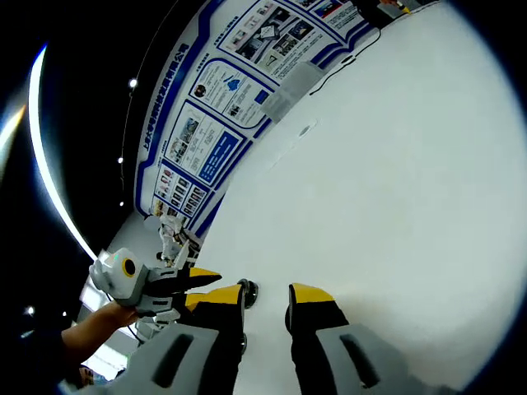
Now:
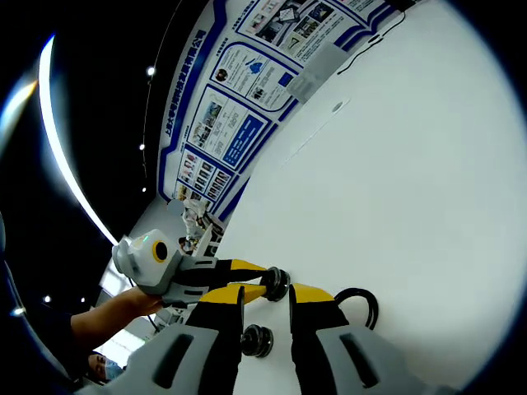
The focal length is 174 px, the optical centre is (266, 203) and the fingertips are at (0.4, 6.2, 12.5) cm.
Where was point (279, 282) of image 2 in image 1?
[248, 291]
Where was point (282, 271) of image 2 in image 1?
[250, 282]
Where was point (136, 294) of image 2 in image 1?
[114, 307]
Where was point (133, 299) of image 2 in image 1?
[113, 312]
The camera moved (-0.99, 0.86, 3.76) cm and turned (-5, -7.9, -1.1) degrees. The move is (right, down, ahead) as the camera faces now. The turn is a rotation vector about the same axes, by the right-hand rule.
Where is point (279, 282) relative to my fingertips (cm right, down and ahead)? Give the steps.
Match in image 1: (248, 291)
Lens distortion: too large to triangulate
Depth by eye ≈ 18.5 cm
Right of the camera ≈ 1.4 cm
Down from the camera ≈ 9.0 cm
From the fingertips = (right, down, depth) − fingertips = (1.4, 9.0, 18.5) − (0.4, 6.2, 12.5) = (1.0, 2.8, 6.0) cm
Between the fingers? no
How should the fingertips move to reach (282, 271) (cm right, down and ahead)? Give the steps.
Match in image 1: (250, 282)
Lens distortion: small
Corrected for the turn = (250, 282) rotated by (5, 7.9, 1.1) degrees = (273, 264)
Shift in x = 273 − 282 = -9 px, too small to triangulate
Depth by eye ≈ 19.8 cm
Right of the camera ≈ 1.8 cm
Down from the camera ≈ 8.2 cm
From the fingertips = (right, down, depth) − fingertips = (1.8, 8.2, 19.8) − (0.4, 6.2, 12.5) = (1.4, 2.0, 7.3) cm
Between the fingers? no
